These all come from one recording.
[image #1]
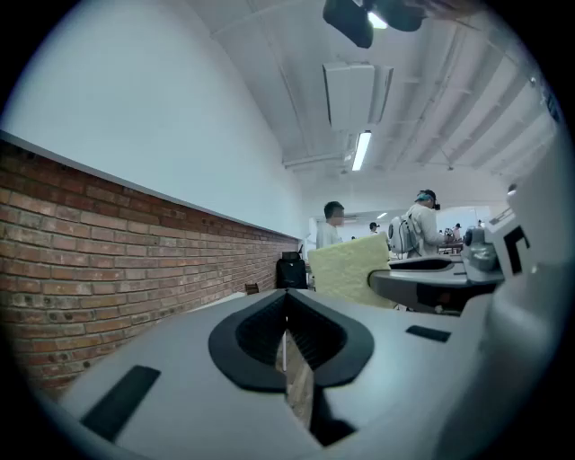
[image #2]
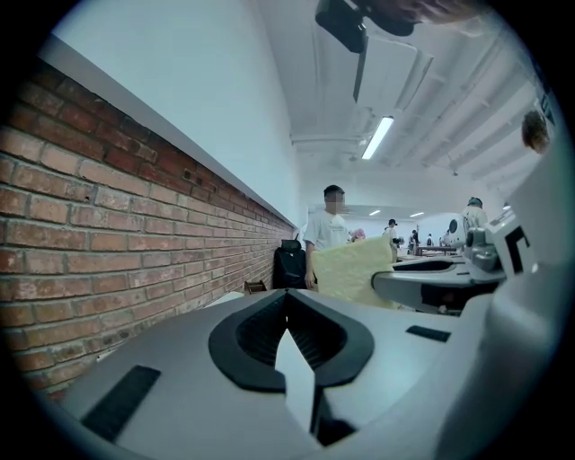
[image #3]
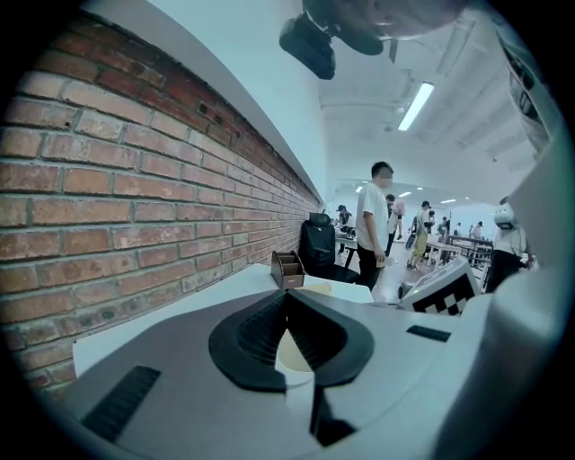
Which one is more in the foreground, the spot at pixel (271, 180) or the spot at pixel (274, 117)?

spot at pixel (274, 117)

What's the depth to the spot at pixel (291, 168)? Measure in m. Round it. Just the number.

1.1

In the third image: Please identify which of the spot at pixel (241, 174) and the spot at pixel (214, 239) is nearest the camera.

spot at pixel (214, 239)

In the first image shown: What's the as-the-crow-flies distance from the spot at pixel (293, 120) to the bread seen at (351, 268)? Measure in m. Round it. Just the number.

2.4

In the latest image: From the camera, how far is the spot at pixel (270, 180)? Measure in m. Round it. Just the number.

0.8

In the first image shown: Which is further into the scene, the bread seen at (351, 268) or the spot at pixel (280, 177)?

spot at pixel (280, 177)

